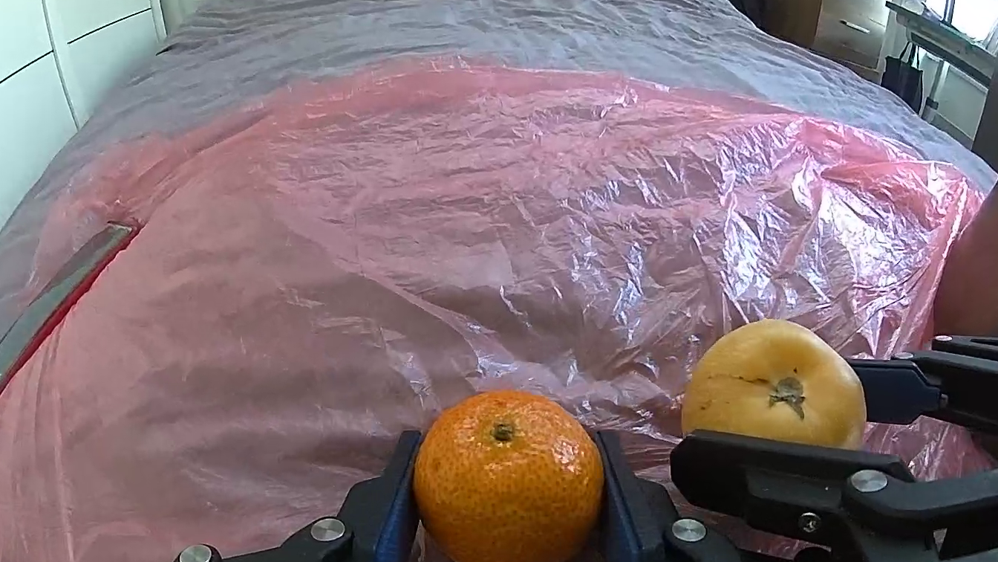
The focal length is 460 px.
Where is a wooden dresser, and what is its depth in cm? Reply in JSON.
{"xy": [826, 3], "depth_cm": 101.0}
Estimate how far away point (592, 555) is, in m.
0.11
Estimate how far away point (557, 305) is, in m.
0.16
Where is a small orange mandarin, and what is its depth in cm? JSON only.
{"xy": [508, 482], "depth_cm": 8.7}
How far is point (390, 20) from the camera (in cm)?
55.9
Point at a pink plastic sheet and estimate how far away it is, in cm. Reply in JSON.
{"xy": [351, 255], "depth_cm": 16.6}
